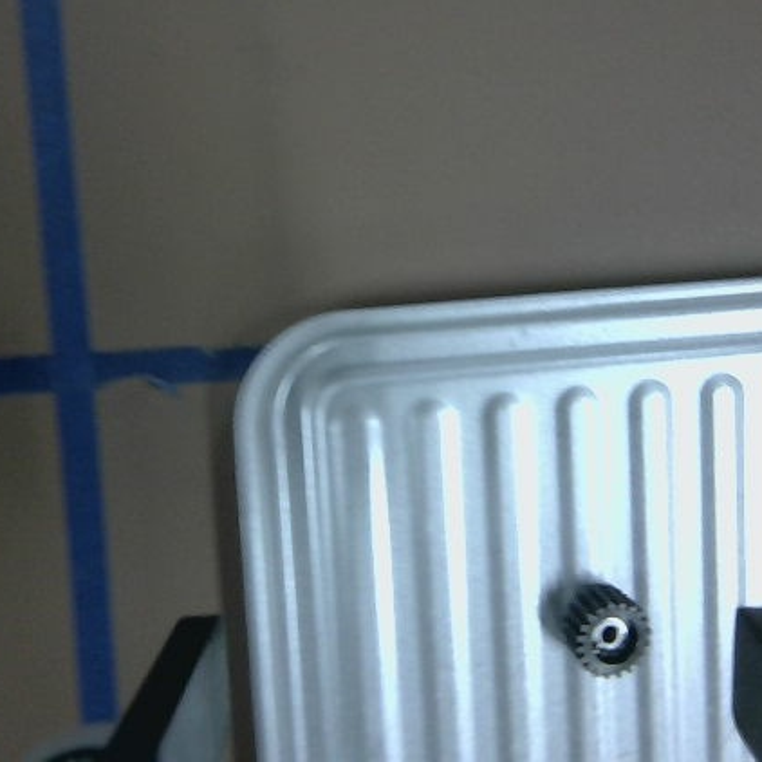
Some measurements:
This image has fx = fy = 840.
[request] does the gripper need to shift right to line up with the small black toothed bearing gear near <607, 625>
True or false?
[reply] true
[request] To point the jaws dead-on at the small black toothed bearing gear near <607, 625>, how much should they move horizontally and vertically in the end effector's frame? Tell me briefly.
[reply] The gripper should go 4.1 centimetres right and 2.9 centimetres down.
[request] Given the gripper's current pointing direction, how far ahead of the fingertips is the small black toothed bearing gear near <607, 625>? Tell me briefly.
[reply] Roughly 6.3 centimetres.
